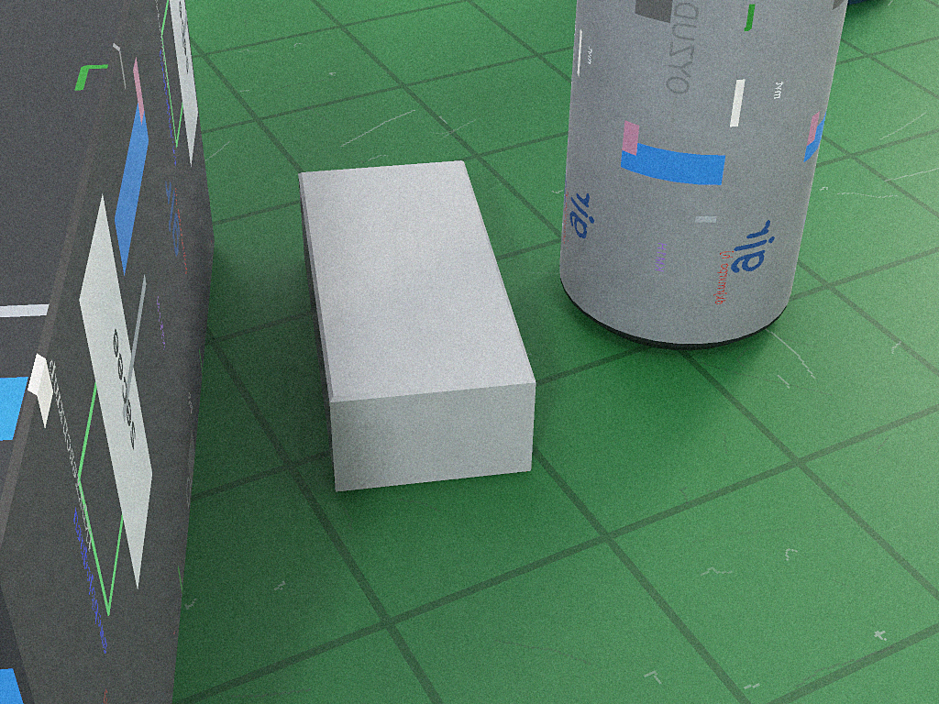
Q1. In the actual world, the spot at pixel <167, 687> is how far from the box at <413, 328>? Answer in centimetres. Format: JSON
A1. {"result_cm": 8.4}

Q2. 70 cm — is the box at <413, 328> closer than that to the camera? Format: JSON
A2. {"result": true}

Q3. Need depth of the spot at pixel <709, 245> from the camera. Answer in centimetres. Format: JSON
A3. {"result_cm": 27.9}

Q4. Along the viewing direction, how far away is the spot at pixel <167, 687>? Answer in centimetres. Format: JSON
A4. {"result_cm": 22.0}

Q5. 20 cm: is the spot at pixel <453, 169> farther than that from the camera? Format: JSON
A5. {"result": true}

